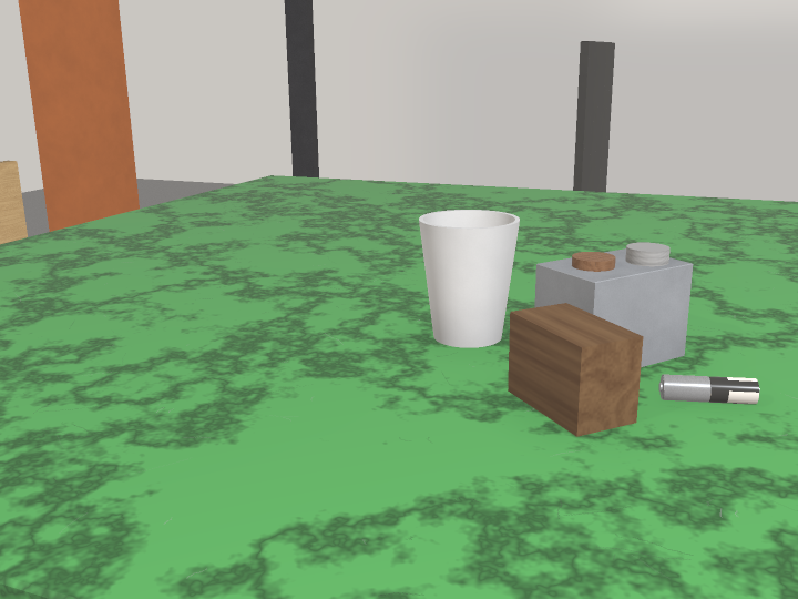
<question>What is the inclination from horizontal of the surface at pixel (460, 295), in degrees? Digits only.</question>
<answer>83</answer>
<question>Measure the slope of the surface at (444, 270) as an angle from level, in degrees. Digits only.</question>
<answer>83</answer>
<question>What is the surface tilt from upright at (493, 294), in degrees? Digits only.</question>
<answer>7</answer>
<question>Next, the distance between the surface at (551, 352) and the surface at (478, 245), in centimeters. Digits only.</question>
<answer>11.1</answer>
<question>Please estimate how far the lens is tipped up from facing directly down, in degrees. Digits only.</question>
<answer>73</answer>
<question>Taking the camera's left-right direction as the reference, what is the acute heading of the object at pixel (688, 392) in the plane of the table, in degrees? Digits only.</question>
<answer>9</answer>
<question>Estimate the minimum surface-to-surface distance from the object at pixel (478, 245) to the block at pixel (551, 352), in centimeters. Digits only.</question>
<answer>6.5</answer>
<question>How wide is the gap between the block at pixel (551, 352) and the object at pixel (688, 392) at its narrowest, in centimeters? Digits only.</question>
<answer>2.9</answer>
